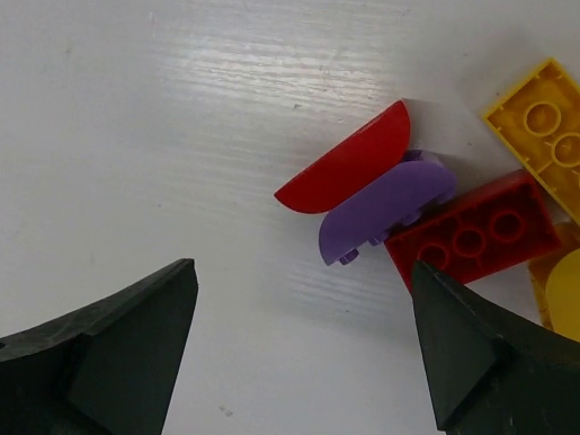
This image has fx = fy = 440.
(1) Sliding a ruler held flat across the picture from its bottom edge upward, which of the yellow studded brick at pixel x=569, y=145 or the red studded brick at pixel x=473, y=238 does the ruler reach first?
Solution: the red studded brick
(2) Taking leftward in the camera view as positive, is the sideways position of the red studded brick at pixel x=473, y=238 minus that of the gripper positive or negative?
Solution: negative
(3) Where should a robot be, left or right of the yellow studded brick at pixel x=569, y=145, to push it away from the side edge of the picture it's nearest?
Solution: right
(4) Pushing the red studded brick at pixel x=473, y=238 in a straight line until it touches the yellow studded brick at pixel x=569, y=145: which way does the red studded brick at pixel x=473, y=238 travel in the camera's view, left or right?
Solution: right
